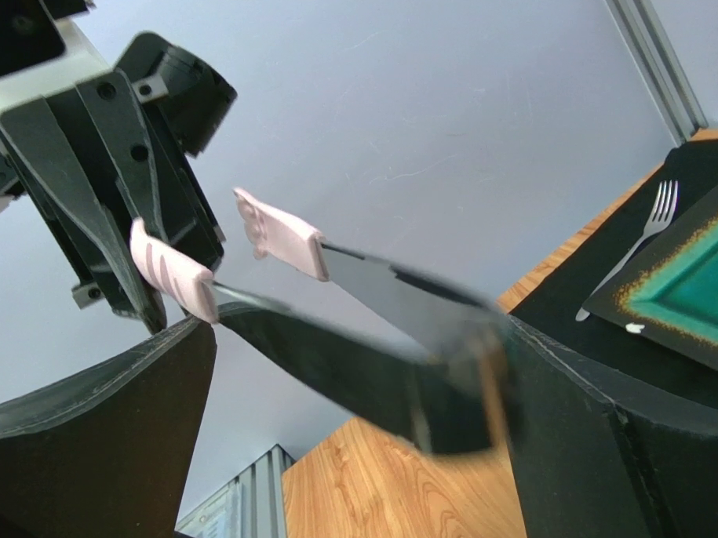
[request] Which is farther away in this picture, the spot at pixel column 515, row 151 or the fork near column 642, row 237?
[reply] The spot at pixel column 515, row 151
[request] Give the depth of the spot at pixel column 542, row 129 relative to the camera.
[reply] About 67.7 cm
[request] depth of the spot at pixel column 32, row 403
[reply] About 8.3 cm
